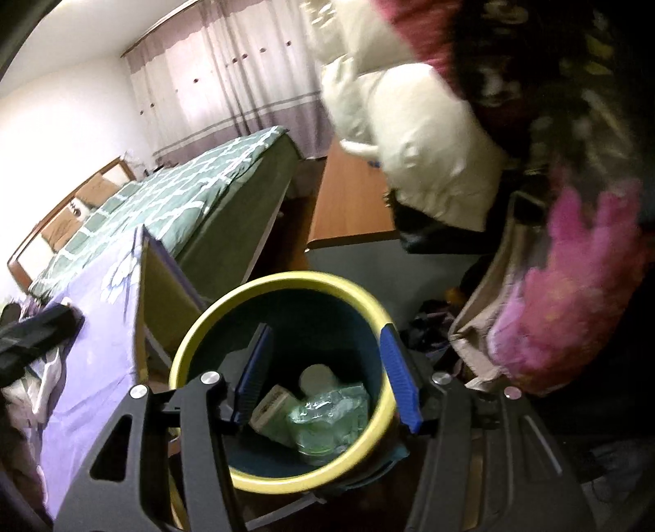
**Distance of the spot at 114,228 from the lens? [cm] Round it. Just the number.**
126

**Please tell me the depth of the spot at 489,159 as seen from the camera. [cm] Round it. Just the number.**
12

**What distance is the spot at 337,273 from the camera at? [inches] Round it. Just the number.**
24

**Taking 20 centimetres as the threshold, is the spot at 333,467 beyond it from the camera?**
No.

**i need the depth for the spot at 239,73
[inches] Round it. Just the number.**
81

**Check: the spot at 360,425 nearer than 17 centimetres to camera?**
No.

